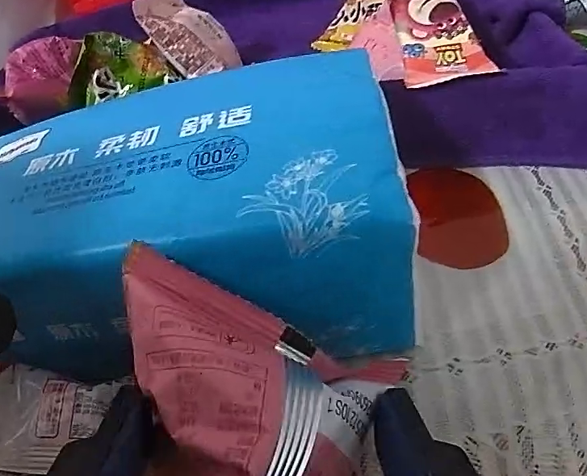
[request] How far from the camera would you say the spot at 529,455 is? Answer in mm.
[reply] 114 mm
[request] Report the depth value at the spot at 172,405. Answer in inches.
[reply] 4.0 in
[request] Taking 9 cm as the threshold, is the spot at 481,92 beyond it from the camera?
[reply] yes
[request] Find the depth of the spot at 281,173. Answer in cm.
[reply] 11.9 cm
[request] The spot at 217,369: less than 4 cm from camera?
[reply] no
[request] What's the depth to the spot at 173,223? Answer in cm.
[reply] 11.7 cm
